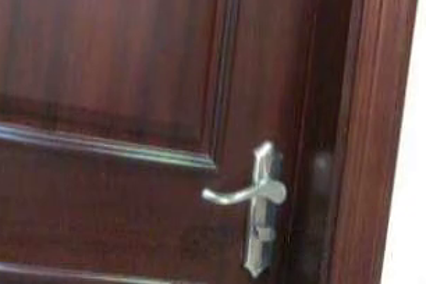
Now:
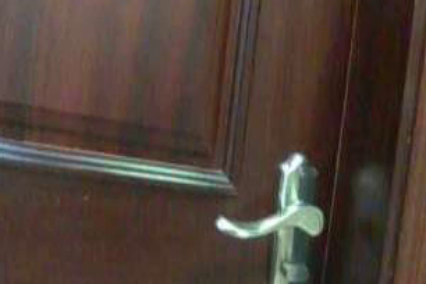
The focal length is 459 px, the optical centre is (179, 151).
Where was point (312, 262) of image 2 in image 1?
[278, 225]
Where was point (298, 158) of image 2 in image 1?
[268, 144]
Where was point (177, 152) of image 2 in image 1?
[173, 139]
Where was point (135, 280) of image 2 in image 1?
[141, 238]
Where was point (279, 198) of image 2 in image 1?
[252, 175]
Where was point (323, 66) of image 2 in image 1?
[288, 72]
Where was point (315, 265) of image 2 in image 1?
[280, 228]
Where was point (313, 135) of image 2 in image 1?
[280, 126]
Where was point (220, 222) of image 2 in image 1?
[206, 193]
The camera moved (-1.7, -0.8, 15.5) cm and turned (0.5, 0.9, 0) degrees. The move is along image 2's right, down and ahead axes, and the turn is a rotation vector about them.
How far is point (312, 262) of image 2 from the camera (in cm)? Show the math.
Match in image 1: (278, 225)
Lens distortion: small, but non-square pixels can throw off triangulation
Depth ~ 55.2 cm
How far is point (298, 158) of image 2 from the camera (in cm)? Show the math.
Match in image 1: (268, 144)
Lens distortion: small
With the camera's turn undone = (268, 144) rotated by (-0.5, -0.9, 0) degrees = (261, 148)
Shift in x = 261 - 298 = -37 px
Pixels from centre = 261 - 179 = 82 px
Depth = (focal length * move right - pixels from centre * move ahead) / shift = (459 * (-1.7) - 82 * 15.5) / (-37) = (-780.3 - 1271) / (-37) = -2051.3 / (-37) = 55.4 cm
